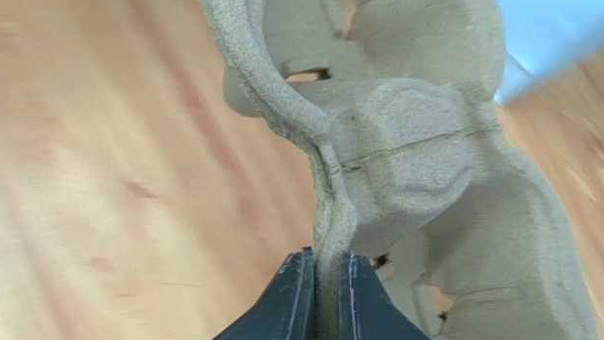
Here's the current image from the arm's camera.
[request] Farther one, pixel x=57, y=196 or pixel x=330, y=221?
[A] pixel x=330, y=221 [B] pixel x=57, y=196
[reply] [B]
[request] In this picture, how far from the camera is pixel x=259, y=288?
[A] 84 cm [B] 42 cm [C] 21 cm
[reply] [B]
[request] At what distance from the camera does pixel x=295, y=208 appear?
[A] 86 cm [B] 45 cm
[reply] [B]
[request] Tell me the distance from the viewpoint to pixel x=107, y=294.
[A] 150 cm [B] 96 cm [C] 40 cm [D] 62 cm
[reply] [C]
